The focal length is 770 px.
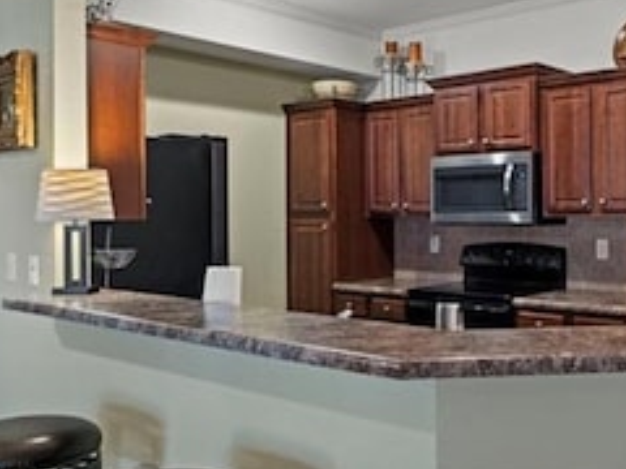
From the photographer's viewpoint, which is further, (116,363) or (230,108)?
(230,108)

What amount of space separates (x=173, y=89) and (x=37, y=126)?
6.25 ft

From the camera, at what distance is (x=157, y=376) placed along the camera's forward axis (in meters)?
2.60

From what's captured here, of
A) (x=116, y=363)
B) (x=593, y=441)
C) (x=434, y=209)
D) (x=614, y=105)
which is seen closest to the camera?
(x=593, y=441)

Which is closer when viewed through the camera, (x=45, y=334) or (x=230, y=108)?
(x=45, y=334)

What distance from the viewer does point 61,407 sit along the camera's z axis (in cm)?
311

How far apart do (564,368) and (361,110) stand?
13.5 ft

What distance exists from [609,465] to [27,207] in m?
2.51

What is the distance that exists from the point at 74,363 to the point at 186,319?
90cm

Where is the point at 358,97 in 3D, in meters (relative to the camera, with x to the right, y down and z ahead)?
(0.36, -0.99, 5.58)

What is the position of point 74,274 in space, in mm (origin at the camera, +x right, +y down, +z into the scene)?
(-874, 152, 3147)

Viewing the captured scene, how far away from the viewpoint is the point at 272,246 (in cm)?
568

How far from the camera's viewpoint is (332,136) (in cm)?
536

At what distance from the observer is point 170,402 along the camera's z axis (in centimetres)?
254

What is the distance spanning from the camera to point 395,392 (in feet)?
5.93

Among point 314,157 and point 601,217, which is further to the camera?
point 314,157

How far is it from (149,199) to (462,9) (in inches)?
93.8

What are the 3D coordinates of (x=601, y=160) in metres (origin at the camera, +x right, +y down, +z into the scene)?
(1.61, -0.42, 4.08)

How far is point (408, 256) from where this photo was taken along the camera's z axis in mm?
5649

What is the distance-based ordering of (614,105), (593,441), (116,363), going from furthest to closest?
(614,105)
(116,363)
(593,441)

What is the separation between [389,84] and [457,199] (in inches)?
53.2

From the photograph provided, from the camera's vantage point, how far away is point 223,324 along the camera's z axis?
2.18 metres

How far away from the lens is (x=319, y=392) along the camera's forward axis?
79.2 inches
